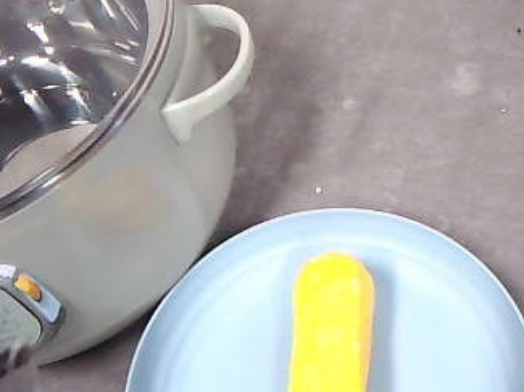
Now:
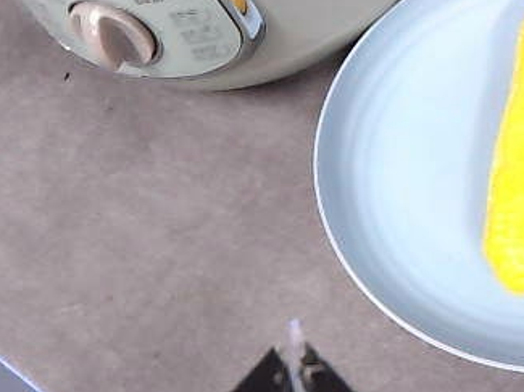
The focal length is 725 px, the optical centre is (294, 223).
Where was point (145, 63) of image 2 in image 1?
out of view
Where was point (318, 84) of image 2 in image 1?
[124, 348]
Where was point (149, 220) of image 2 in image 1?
out of view
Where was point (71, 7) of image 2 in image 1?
out of view
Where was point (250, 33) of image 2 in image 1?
[49, 317]
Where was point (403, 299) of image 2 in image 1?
out of view
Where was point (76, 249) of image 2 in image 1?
out of view
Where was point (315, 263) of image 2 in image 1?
out of view
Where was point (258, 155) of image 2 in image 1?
out of view
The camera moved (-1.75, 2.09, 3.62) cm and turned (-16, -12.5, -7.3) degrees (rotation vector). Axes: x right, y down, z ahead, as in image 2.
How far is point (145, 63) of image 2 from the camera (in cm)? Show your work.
Same point in image 1: out of view, so can't triangulate
Estimated depth ≈ 33.9 cm
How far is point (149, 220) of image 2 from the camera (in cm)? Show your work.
Same point in image 1: out of view, so can't triangulate
Estimated depth ≈ 38.5 cm
